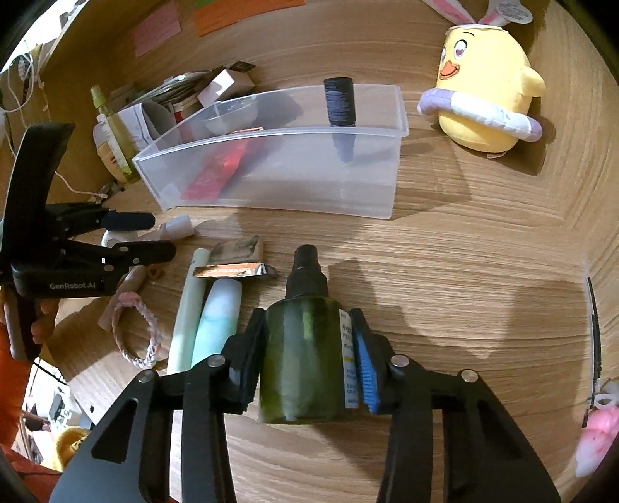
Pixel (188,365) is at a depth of 12 cm.
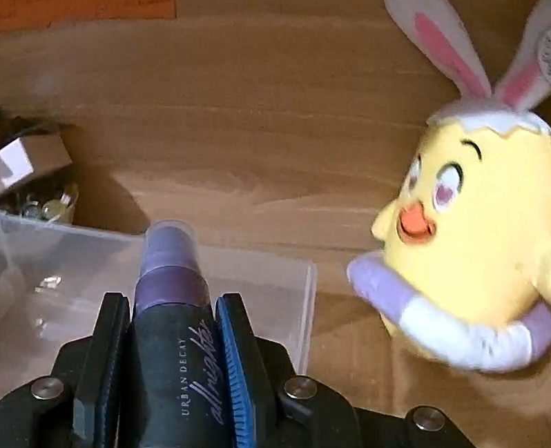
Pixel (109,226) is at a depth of 42 cm.
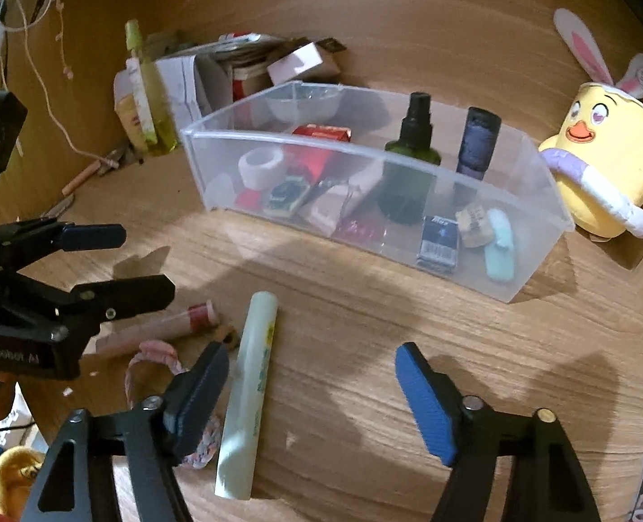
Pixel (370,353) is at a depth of 14 cm.
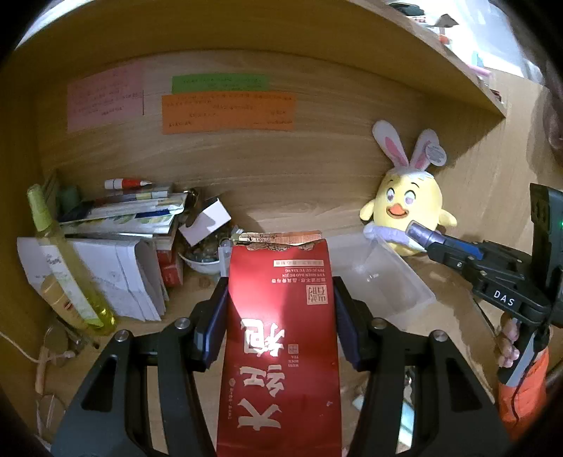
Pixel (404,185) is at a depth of 36 cm.
